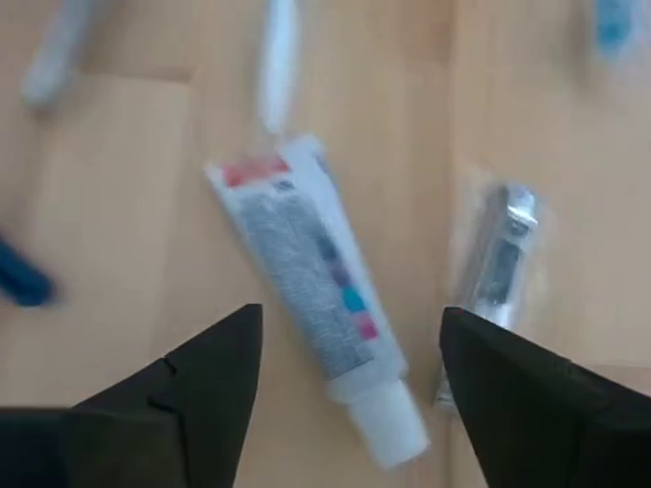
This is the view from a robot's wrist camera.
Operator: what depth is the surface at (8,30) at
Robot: About 14.5 centimetres from the camera.
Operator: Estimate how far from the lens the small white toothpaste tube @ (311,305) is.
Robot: 12.5 centimetres.
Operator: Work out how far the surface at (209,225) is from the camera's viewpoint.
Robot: The camera is 13.9 centimetres from the surface at (209,225).
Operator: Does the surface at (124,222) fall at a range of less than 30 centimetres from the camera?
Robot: Yes
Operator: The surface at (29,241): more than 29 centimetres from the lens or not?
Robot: No
